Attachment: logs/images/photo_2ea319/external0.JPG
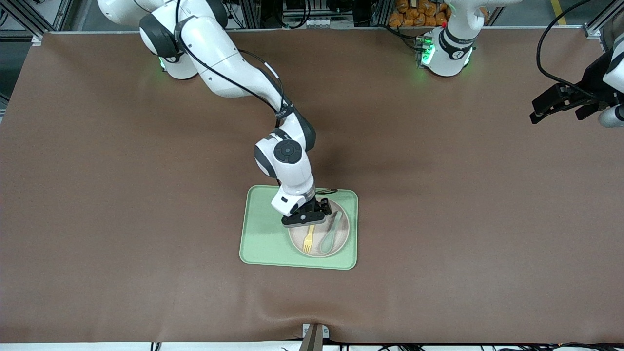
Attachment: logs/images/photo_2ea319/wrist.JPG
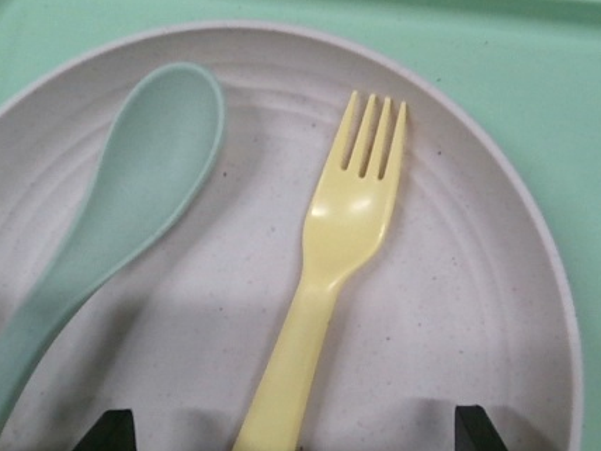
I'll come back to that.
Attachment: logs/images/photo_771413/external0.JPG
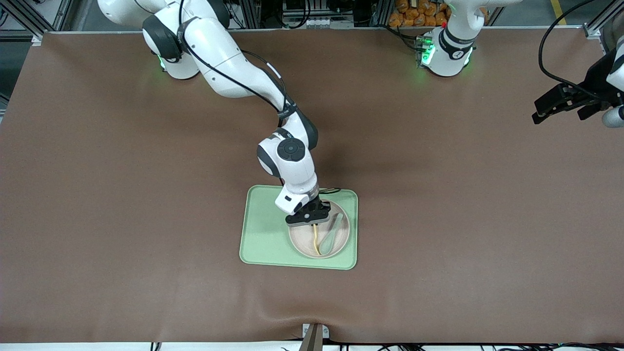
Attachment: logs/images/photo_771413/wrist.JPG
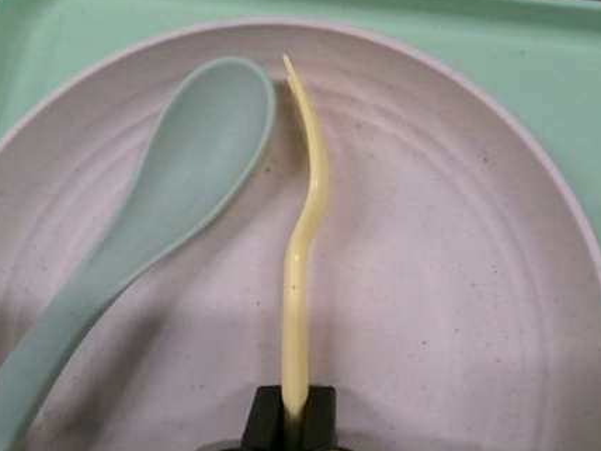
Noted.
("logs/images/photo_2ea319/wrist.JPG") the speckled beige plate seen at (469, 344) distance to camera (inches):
6
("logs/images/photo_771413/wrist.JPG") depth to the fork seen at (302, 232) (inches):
7
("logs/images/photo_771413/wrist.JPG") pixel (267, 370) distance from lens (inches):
7
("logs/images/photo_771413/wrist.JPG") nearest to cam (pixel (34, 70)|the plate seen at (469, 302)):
plate seen at (469, 302)
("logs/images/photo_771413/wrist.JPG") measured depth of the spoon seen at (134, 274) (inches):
6
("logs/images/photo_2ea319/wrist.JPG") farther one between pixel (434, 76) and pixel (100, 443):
pixel (434, 76)
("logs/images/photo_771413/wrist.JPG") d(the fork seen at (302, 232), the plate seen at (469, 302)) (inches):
2
